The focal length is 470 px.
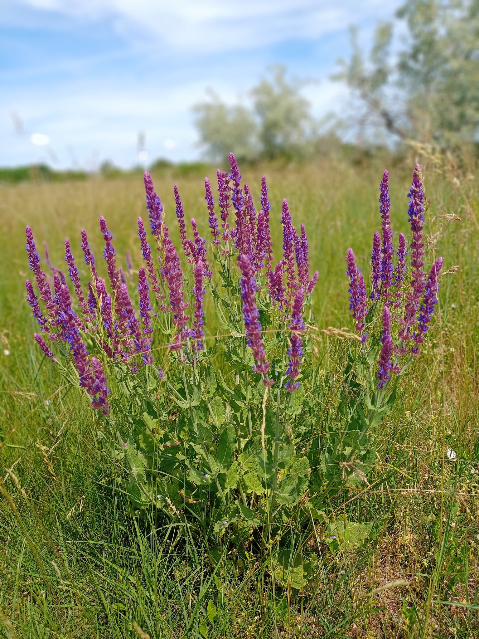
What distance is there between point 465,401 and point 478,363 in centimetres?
73

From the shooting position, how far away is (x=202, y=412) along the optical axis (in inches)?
89.4

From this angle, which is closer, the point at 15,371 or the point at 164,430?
the point at 164,430

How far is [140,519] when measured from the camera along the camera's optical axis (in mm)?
2477

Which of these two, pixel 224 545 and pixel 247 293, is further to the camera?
pixel 224 545

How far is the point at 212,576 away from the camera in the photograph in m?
2.06

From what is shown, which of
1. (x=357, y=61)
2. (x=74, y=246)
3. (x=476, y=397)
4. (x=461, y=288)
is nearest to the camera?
(x=476, y=397)

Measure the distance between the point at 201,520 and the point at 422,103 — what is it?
13.7m

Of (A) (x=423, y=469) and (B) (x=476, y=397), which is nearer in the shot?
(A) (x=423, y=469)

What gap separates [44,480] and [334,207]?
16.6 ft

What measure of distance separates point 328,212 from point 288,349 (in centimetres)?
440

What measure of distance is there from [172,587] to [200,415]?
0.79 metres

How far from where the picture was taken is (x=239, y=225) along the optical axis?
234 centimetres

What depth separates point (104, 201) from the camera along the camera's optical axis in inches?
332

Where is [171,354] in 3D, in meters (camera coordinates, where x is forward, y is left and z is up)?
(2.44, 0.35, -0.18)

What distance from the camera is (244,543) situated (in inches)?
89.9

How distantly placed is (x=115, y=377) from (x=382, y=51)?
1552cm

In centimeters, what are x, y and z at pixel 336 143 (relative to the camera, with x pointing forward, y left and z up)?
(1514, -315, 572)

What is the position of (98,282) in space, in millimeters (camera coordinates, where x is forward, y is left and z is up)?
(2266, 684, 181)

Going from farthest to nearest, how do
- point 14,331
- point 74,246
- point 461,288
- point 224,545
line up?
point 74,246, point 14,331, point 461,288, point 224,545

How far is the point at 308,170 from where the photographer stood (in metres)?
10.7

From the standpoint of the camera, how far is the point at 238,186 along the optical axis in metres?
2.41

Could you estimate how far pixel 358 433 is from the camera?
2.12 meters
